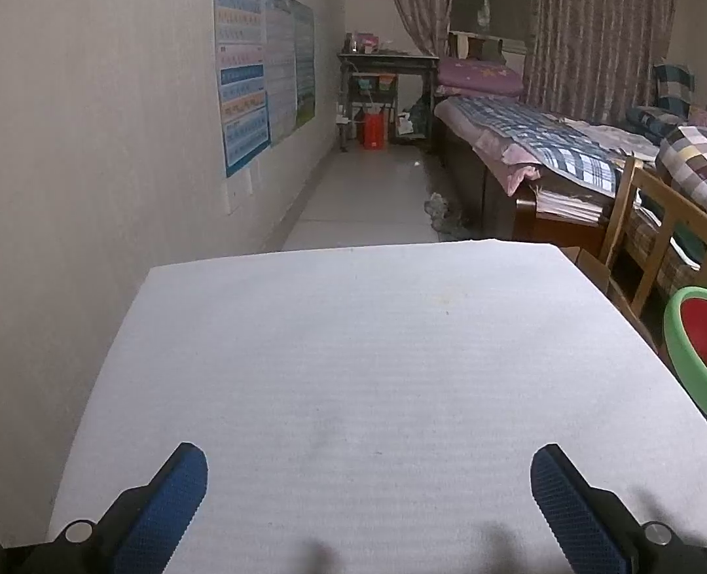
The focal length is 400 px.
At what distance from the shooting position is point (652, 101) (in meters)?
2.40

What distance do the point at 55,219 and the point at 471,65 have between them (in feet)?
8.80

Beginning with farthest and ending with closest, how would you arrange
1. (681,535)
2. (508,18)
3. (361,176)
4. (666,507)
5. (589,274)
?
1. (508,18)
2. (361,176)
3. (589,274)
4. (666,507)
5. (681,535)

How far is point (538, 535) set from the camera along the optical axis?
18.8 centimetres

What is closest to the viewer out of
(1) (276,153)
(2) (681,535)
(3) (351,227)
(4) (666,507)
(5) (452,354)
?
(2) (681,535)

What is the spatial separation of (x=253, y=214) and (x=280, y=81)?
1.776 feet

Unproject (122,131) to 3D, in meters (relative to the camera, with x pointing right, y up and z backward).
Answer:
(-0.367, 0.260, -0.535)

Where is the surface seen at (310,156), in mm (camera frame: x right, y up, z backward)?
(-210, 641, -1891)

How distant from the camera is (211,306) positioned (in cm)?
38.9

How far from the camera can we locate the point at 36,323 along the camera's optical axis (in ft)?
1.26

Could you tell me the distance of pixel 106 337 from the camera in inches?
21.02

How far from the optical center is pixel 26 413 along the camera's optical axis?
353 millimetres

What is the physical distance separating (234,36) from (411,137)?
209.1 centimetres

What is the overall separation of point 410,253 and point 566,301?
18.8 cm

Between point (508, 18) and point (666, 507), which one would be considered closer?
point (666, 507)

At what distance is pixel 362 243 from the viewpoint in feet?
4.94

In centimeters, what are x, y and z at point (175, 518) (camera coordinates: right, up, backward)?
(-4.4, -5.4, -7.9)

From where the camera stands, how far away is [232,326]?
361 mm

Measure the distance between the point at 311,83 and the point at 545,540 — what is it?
2005 millimetres

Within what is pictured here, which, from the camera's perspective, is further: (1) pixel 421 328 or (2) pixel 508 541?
(1) pixel 421 328

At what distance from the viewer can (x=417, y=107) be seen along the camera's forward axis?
2.69 meters

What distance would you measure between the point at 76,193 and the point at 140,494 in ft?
1.77

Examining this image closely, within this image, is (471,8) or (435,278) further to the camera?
(471,8)
